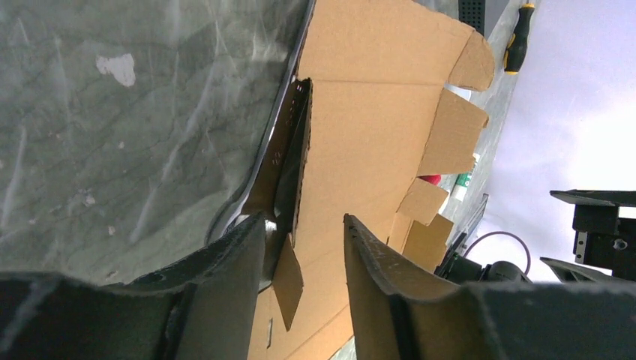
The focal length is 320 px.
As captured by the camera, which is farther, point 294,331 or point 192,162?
point 294,331

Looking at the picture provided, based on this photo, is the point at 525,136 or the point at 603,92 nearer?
the point at 603,92

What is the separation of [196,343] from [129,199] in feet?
0.282

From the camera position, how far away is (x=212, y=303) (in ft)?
0.235

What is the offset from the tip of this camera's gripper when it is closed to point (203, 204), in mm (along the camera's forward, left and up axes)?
(8, 49, 7)

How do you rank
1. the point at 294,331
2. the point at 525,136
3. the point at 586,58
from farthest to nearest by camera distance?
1. the point at 525,136
2. the point at 586,58
3. the point at 294,331

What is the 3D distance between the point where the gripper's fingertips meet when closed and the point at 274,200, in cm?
4.5

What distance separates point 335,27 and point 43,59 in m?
0.127

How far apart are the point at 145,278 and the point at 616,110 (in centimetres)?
88.5

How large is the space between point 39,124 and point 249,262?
0.078 m

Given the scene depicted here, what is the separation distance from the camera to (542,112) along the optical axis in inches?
28.86

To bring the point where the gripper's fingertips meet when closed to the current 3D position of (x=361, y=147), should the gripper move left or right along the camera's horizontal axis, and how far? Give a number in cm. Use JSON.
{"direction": "right", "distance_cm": 3.9}

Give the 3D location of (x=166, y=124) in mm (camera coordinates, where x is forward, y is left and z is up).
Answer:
(130, 61, 23)

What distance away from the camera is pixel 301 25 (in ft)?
0.550

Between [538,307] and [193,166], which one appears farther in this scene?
[193,166]

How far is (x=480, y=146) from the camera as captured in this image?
2.005ft

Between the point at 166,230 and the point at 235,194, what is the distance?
3.8 centimetres

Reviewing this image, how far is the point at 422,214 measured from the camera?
343 mm

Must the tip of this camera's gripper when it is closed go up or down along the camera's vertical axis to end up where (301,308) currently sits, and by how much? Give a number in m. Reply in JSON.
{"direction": "down", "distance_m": 0.088}

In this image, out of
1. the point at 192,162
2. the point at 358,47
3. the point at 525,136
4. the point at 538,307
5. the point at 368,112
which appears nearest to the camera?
the point at 538,307

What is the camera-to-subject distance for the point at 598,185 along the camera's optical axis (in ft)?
2.355

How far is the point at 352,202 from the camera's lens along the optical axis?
270 mm

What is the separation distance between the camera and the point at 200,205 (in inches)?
6.14

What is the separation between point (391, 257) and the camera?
0.094m

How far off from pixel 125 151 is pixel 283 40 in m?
0.091

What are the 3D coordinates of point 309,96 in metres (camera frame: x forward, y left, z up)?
(0.175, 0.004, 0.046)

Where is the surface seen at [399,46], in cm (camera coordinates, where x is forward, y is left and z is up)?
(21.7, -5.5, 9.1)
